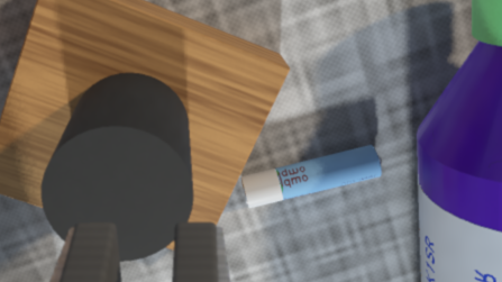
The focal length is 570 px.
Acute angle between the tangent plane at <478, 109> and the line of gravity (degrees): 20
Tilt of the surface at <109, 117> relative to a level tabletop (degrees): 90
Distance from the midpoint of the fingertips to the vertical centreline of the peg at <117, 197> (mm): 8
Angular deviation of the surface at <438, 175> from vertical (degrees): 12
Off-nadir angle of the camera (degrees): 24
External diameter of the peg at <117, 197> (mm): 34
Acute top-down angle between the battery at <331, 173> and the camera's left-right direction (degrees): 12
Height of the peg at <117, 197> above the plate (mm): 41
